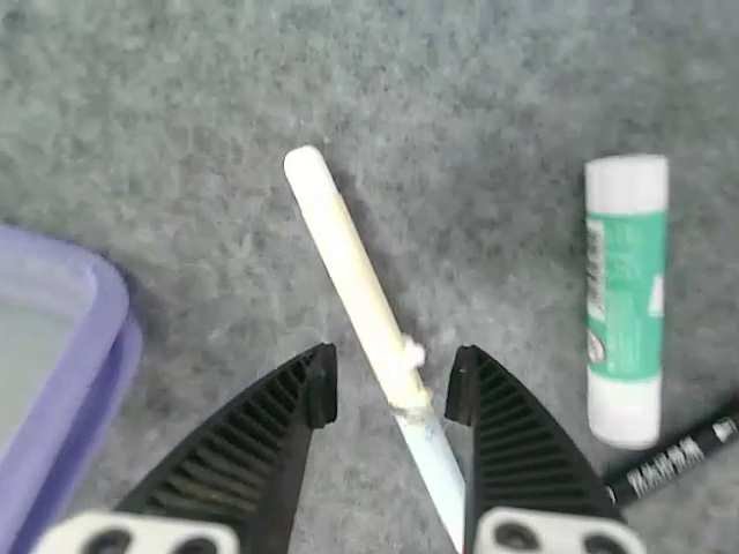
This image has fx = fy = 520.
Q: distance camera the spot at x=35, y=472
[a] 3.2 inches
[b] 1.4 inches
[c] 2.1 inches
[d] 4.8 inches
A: d
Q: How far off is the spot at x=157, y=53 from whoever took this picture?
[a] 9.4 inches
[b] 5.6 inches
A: b
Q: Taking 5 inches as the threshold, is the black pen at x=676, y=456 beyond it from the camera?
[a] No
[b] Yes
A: b
